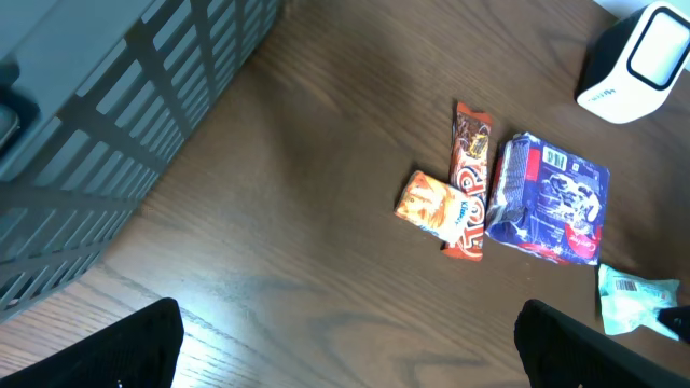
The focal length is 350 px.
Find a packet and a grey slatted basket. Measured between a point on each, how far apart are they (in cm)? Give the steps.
Packet: pixel (472, 122), depth ≈ 40.9 cm
Grey slatted basket: pixel (87, 165), depth ≈ 17.4 cm
Offset in the image plane ≈ 28.5 cm
Depth offset = 40.9 - 17.4 = 23.5 cm
Distance = sqrt(offset in the image plane^2 + depth offset^2) = sqrt(28.5^2 + 23.5^2) = 36.9 cm
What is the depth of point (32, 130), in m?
0.121
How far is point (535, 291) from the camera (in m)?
0.433
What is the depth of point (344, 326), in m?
0.367
